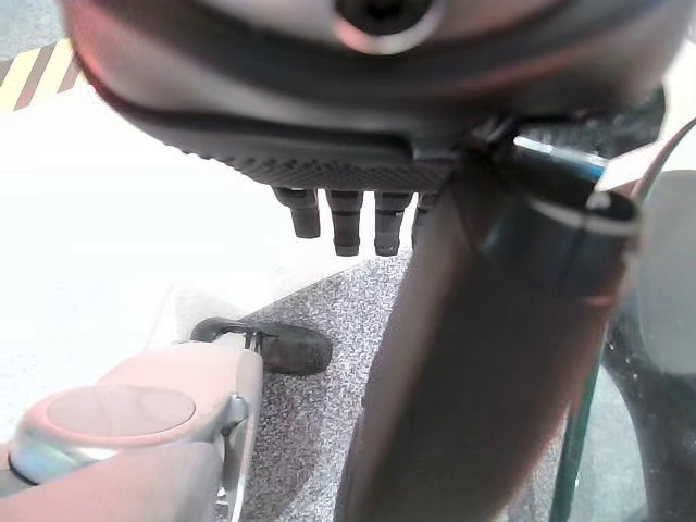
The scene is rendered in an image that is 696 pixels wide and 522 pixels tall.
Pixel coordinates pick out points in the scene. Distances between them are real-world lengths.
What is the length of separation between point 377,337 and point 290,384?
0.16m

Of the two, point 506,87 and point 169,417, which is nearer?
point 506,87

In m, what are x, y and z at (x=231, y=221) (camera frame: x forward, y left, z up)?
(0.535, 0.217, 0.089)

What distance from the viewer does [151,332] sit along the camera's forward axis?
1.617 feet

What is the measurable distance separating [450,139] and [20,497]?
0.562 feet

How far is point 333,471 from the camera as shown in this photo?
0.52 m

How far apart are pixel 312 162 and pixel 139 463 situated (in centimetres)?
15.9

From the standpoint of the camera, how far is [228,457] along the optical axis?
0.763 ft

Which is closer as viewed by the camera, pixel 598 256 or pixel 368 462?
pixel 598 256

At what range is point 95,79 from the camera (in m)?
0.07

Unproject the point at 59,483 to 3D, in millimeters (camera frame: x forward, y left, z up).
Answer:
(119, 112, -76)

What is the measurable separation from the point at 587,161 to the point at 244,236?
20.84 inches

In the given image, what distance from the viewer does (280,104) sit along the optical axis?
0.07 metres

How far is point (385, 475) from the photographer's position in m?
0.09

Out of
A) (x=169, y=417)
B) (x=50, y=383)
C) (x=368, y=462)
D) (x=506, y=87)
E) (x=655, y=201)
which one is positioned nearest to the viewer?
(x=506, y=87)

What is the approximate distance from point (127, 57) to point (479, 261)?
0.08m

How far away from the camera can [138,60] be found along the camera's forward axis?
6.2 centimetres

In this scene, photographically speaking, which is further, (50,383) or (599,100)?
(50,383)

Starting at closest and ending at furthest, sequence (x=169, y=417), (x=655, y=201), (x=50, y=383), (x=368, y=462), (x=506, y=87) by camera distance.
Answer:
1. (x=506, y=87)
2. (x=368, y=462)
3. (x=169, y=417)
4. (x=655, y=201)
5. (x=50, y=383)

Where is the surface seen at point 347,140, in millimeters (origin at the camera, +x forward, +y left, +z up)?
(72, 4, 30)

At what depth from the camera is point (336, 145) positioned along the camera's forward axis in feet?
0.24

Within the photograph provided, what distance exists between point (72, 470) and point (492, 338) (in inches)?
7.10

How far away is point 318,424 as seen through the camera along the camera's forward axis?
0.52 meters
